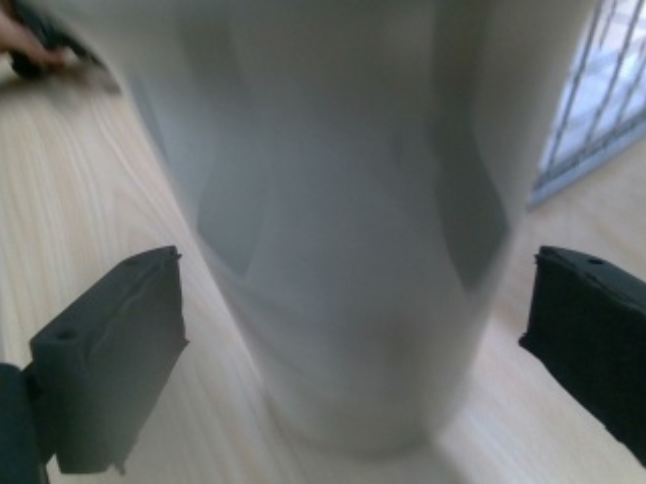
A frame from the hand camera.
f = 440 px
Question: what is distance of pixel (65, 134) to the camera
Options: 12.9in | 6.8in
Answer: 12.9in

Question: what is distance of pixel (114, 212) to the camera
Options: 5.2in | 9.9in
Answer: 9.9in

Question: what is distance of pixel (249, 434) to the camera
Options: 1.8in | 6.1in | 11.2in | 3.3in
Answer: 6.1in

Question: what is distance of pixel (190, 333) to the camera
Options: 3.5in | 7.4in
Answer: 7.4in

